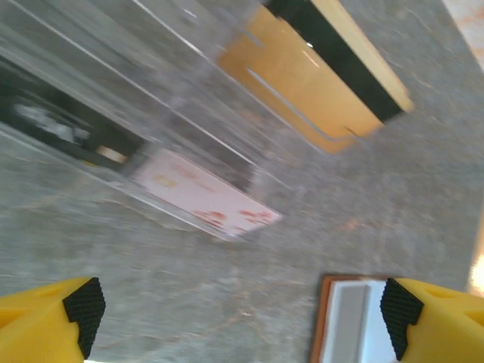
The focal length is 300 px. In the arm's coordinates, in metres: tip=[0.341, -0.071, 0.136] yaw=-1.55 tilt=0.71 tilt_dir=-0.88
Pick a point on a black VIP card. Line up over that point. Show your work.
Black VIP card: at (35, 109)
Going straight down, the gripper lands at: (138, 229)
Error right in the image ≈ -0.055 m
Error up in the image ≈ 0.069 m
Image right, in the arm's axes = (cos(yaw), sin(yaw)) = (cos(-1.55), sin(-1.55)) = (0.021, -1.000)
Image up, in the arm's axes = (-sin(yaw), cos(yaw)) = (1.000, 0.021)
Move = error right × image right + error up × image up = -0.055 × (0.021, -1.000) + 0.069 × (1.000, 0.021) = (0.068, 0.056) m
New position = tip + move = (0.341, -0.071) + (0.068, 0.056) = (0.409, -0.015) m
Distance to move = √(0.068² + 0.056²) = 0.088 m
Lined up before moving (within 0.02 m)? 0.088 ≥ 0.02, so no
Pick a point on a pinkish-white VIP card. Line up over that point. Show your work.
Pinkish-white VIP card: at (170, 177)
Going straight down, the gripper lands at: (138, 229)
Error right in the image ≈ 0.010 m
Error up in the image ≈ 0.035 m
Image right, in the arm's axes = (cos(yaw), sin(yaw)) = (cos(-1.55), sin(-1.55)) = (0.021, -1.000)
Image up, in the arm's axes = (-sin(yaw), cos(yaw)) = (1.000, 0.021)
Move = error right × image right + error up × image up = 0.010 × (0.021, -1.000) + 0.035 × (1.000, 0.021) = (0.035, -0.009) m
New position = tip + move = (0.341, -0.071) + (0.035, -0.009) = (0.376, -0.080) m
Distance to move = √(0.035² + (-0.009)²) = 0.036 m
Lined up before moving (within 0.02 m)? 0.036 ≥ 0.02, so no
